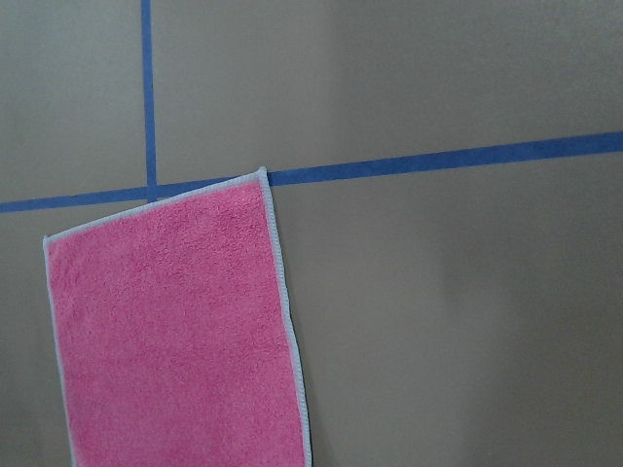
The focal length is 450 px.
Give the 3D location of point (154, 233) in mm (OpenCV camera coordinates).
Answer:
(-125, 2, 355)

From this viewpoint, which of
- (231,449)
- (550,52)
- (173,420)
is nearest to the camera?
(550,52)

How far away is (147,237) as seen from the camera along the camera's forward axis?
0.358 m

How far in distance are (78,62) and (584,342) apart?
0.443m

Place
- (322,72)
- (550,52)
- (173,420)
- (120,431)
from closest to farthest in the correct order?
(550,52)
(322,72)
(173,420)
(120,431)

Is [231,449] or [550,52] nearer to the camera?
[550,52]

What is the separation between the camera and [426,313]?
26.5 centimetres

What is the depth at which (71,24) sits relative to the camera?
0.409 meters

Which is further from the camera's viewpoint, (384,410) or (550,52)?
(384,410)

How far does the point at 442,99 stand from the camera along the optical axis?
10.34 inches

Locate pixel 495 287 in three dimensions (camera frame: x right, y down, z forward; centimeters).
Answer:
(10.2, 3.1, 24.8)

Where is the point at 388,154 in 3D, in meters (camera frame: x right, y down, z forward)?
(0.047, -0.048, 0.276)

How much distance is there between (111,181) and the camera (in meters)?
0.382

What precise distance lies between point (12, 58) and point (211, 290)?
334 millimetres

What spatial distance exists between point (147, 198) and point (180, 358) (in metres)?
0.130

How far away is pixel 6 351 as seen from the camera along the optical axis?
1.445ft

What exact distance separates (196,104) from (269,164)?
82 millimetres

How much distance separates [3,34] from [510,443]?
568 millimetres

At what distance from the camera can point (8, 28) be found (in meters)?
0.451

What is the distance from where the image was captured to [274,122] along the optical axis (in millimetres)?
312

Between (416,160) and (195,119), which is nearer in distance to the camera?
(416,160)

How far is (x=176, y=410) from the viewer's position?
0.341m
